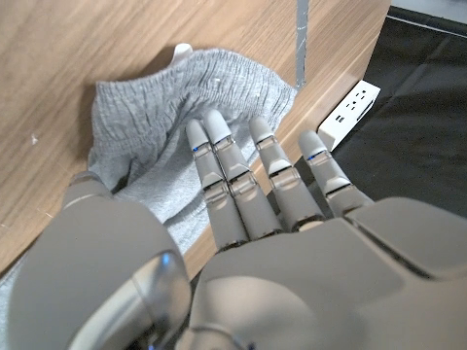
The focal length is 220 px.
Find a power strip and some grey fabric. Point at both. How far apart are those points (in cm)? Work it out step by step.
Power strip: at (353, 107), depth ≈ 49.1 cm
Grey fabric: at (145, 107), depth ≈ 14.1 cm
Gap across the image ≈ 39.0 cm
Depth gap = 49.1 - 14.1 = 35.0 cm
Distance = sqrt(gap across the image^2 + depth gap^2) = sqrt(39.0^2 + 35.0^2) = 52.4 cm
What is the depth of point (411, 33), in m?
0.542
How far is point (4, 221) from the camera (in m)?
0.155
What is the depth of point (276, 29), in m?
0.222
